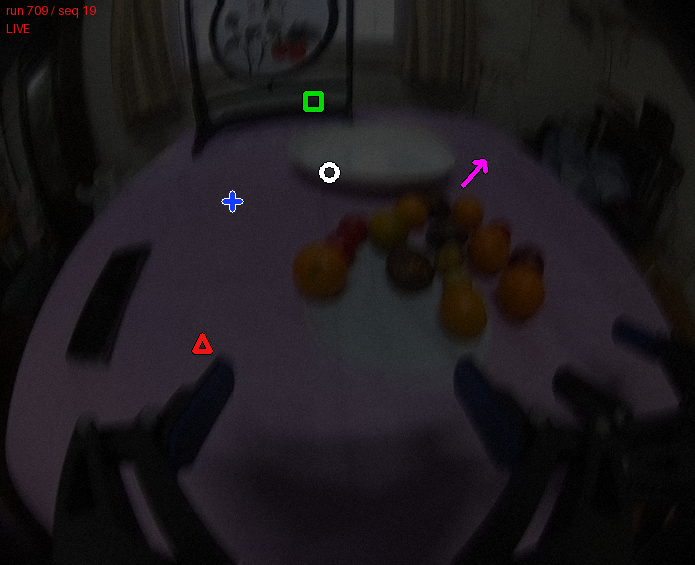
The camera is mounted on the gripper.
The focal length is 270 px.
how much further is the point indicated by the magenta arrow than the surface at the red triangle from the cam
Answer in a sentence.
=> Relative to the surface at the red triangle, the point indicated by the magenta arrow is further back by 0.22 m.
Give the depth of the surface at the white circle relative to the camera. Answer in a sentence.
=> From the viewpoint of this photo, the surface at the white circle is 0.29 m away.
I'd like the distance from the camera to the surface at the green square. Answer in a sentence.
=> The surface at the green square is at a depth of 0.97 m.
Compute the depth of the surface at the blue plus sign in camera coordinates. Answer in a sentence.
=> The surface at the blue plus sign appears at a camera distance of 0.31 m.
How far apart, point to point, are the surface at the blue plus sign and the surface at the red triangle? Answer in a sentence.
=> Measured point to point, the surface at the blue plus sign and the surface at the red triangle are 0.20 m apart.
